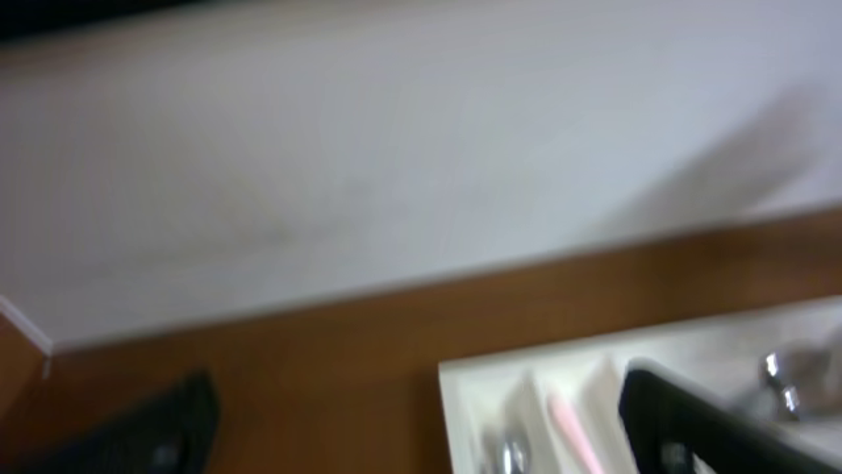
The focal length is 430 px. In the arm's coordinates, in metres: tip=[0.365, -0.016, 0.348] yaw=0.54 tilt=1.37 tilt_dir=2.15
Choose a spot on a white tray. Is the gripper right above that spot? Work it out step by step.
White tray: pixel (497, 386)
Where the gripper would land: below the image
Error right in the image ~ 0.030 m
Error up in the image ~ 0.200 m
Image right, in the arm's axes = (cos(yaw), sin(yaw)) = (cos(0.54), sin(0.54)) = (0.858, 0.514)
Image up, in the arm's axes = (-sin(yaw), cos(yaw)) = (-0.514, 0.858)
Move = error right * image right + error up * image up = 0.030 * (0.858, 0.514) + 0.200 * (-0.514, 0.858) = (-0.077, 0.187) m
New position = tip + move = (0.365, -0.016) + (-0.077, 0.187) = (0.288, 0.171) m
Length of the move = sqrt((-0.077)**2 + 0.187**2) = 0.202 m
Lined up (within 0.02 m)? 0.202 >= 0.02, so no
